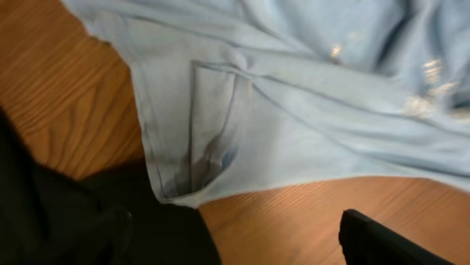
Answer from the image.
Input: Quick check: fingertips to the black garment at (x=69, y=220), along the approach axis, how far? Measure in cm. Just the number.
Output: 10.3
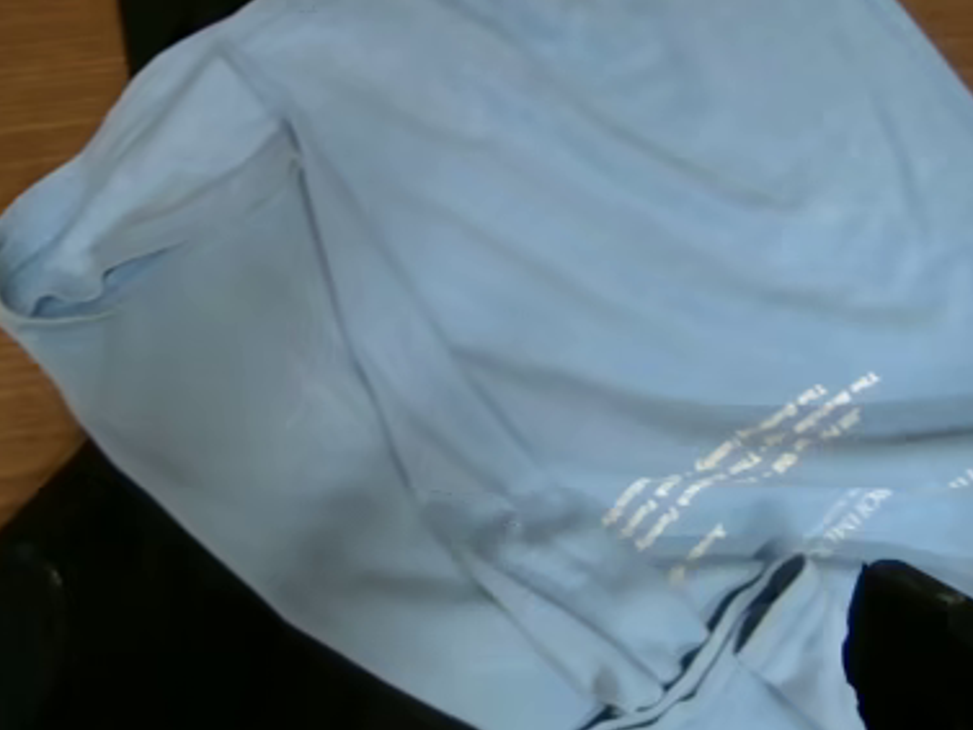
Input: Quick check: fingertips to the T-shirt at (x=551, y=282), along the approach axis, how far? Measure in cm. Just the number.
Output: 23.5
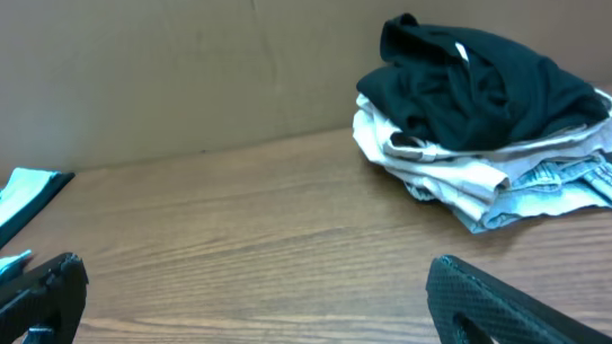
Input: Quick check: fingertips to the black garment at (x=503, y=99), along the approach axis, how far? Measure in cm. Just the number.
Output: 28.6
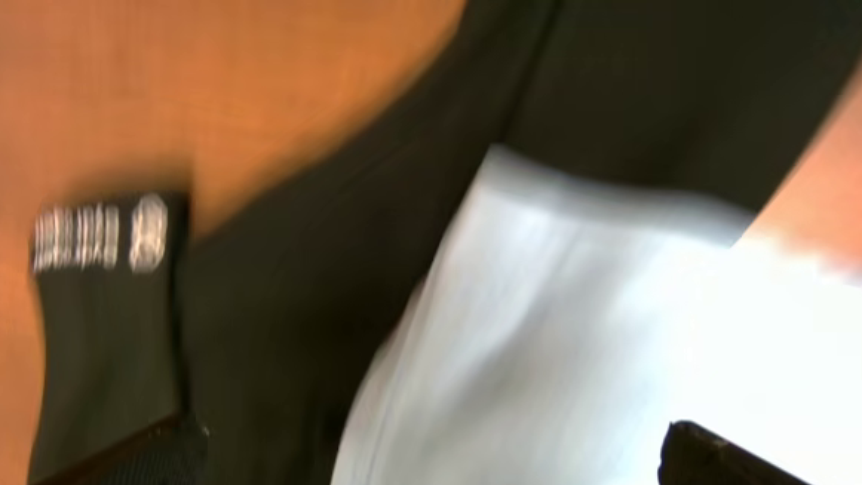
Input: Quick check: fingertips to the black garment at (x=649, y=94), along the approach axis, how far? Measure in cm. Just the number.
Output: 13.7
